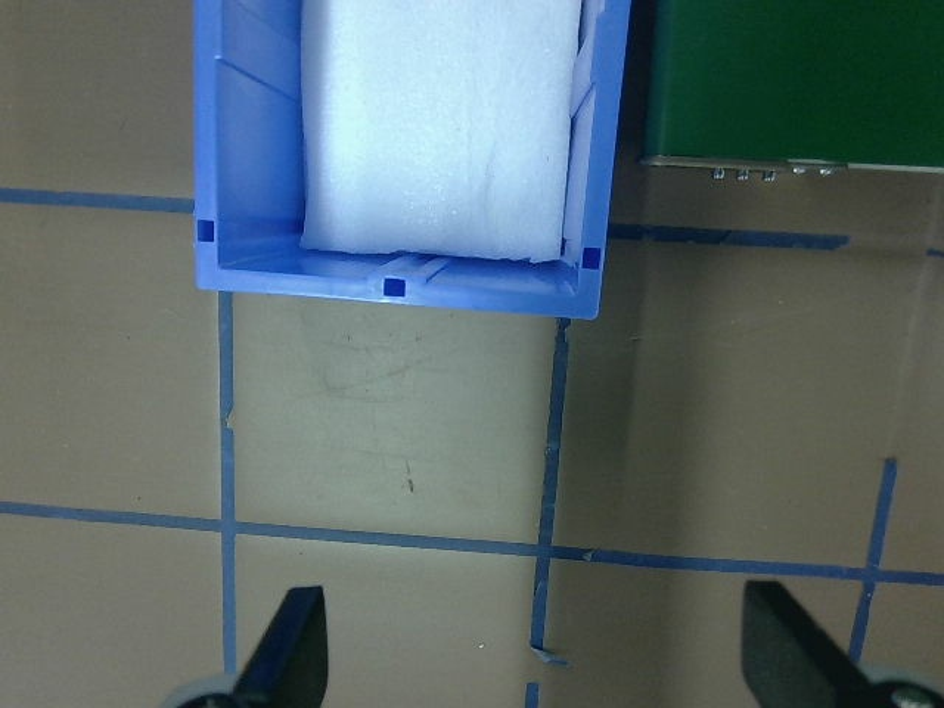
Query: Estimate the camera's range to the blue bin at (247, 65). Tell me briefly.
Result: I'd say 34.9 cm.
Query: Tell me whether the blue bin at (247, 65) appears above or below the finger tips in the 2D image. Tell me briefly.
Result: In the 2D image, the blue bin at (247, 65) is above the finger tips.
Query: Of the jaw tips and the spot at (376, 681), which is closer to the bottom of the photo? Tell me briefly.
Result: The spot at (376, 681) is nearer the bottom of the photo than the jaw tips.
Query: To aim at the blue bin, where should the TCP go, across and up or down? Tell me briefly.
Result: About 13.1 cm to the left and 18.4 cm up.
